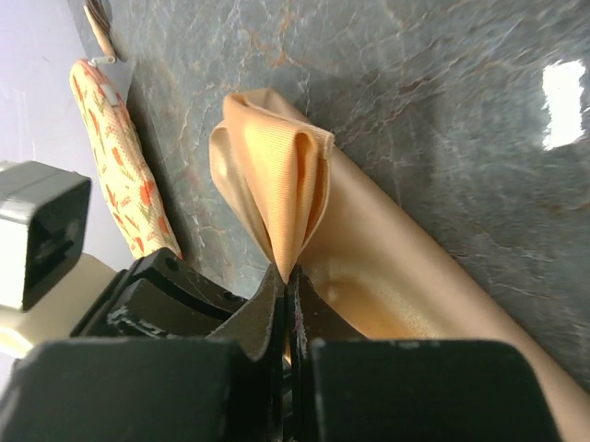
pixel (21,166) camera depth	5 inches
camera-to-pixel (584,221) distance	4 inches
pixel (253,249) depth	11 inches
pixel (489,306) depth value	5 inches
